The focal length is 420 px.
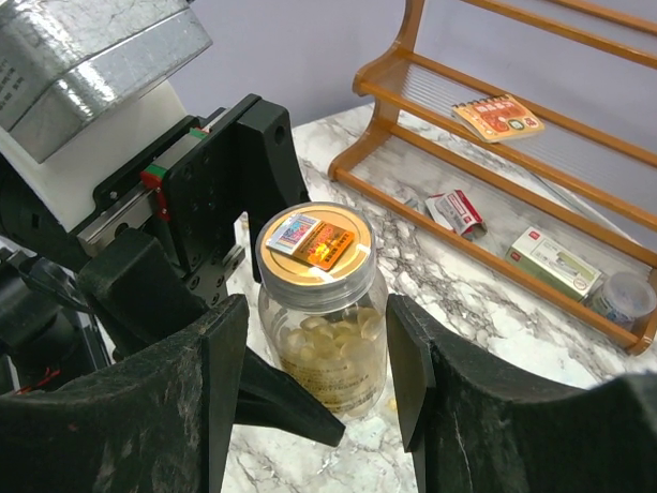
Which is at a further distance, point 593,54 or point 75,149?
point 593,54

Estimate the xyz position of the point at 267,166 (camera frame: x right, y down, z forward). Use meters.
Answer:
(-0.024, -0.031, 0.166)

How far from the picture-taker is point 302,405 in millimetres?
164

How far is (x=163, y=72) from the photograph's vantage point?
9.4 centimetres

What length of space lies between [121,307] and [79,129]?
0.162 feet

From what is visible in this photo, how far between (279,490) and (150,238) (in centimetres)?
37.3

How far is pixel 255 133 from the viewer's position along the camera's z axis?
0.517ft

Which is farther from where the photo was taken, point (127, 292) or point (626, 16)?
point (626, 16)

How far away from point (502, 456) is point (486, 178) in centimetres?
70.4

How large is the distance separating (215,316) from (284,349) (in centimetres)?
4.2

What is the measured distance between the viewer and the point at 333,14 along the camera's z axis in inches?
28.21

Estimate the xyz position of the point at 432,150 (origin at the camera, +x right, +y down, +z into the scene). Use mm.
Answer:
(183, -169, 740)

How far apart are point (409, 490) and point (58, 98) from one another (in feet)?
1.468

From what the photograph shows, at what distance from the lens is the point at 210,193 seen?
6.36 inches

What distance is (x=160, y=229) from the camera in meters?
0.153

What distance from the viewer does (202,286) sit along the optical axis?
182mm

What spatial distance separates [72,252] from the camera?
0.525 feet

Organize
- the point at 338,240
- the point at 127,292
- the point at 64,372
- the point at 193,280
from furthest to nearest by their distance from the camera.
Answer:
the point at 64,372 → the point at 193,280 → the point at 338,240 → the point at 127,292

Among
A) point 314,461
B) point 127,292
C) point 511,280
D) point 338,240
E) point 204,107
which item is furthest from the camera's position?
point 204,107

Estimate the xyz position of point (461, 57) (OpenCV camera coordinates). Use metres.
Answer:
(0.254, -0.362, 0.801)

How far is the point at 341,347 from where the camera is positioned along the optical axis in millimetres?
146

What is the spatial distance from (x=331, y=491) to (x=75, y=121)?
42.1 centimetres

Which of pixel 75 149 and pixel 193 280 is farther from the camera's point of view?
pixel 193 280
